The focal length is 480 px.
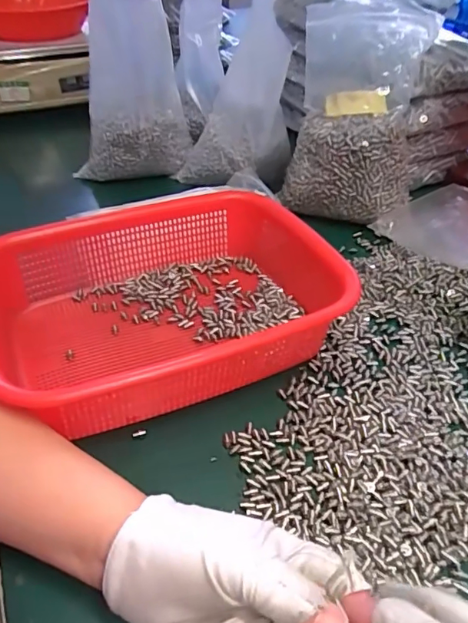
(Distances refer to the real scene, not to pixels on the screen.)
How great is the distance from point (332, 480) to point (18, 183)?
2.841ft

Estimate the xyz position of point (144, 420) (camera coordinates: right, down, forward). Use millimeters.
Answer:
(-68, 82, 355)

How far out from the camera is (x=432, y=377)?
0.405 m

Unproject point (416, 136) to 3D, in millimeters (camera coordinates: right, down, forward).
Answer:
(221, -215, 612)

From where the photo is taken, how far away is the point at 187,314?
1.489 ft

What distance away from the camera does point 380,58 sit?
1.658 feet

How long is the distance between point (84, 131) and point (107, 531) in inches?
31.34

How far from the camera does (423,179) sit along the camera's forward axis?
0.656 metres

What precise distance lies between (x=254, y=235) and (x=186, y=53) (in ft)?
1.143

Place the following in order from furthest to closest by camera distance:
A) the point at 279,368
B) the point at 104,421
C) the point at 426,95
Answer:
the point at 426,95 → the point at 279,368 → the point at 104,421

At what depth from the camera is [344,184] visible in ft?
1.789

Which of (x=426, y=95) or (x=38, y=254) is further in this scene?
(x=426, y=95)

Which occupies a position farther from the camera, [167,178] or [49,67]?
[49,67]

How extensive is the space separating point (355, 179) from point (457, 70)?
7.26 inches

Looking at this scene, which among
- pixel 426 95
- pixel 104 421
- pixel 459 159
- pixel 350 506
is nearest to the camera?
pixel 350 506

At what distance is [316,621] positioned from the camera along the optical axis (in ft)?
0.643

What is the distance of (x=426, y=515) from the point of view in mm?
308

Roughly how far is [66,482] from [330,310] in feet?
0.699

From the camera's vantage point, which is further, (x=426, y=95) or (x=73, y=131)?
(x=73, y=131)

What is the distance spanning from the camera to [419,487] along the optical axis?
32.2 cm

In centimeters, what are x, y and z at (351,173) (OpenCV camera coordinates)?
(12.6, -15.0, 53.6)

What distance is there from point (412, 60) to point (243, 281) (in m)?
0.271

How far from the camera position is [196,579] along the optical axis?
21.0 cm
